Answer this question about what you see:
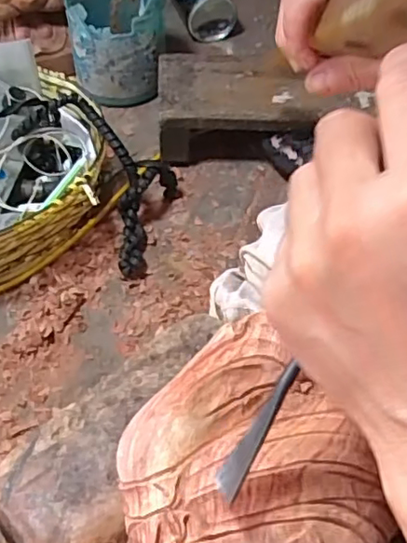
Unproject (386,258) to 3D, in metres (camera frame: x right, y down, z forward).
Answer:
(0.049, -0.004, 0.170)

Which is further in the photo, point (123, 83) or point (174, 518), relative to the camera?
point (123, 83)

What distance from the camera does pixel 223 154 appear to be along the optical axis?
0.609 metres

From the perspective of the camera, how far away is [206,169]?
23.65 inches

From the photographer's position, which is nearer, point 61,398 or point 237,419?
point 237,419

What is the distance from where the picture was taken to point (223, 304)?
397 mm

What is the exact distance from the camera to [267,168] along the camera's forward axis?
61.3 cm

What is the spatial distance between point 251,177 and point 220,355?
34.3 centimetres

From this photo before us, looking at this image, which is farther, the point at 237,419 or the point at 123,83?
the point at 123,83

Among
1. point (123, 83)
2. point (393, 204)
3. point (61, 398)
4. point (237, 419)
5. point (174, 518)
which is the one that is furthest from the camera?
point (123, 83)

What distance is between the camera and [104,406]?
33.0 cm

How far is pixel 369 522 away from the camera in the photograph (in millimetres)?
268

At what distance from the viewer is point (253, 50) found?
76.4 centimetres

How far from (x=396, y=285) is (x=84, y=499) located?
19.8 centimetres

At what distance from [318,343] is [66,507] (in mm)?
169

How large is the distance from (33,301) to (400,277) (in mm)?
363

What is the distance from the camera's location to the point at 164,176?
21.84 inches

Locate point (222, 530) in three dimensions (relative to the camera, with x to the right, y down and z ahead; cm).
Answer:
(0.6, 10.1, 25.0)

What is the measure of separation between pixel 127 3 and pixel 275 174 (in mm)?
263

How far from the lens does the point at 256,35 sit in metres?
0.779

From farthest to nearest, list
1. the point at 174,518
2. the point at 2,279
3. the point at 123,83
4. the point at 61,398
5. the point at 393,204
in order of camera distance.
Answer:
the point at 123,83 > the point at 2,279 > the point at 61,398 > the point at 174,518 > the point at 393,204

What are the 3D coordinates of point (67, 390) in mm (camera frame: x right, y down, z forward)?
(-99, 85, 433)

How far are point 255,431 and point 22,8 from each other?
550mm
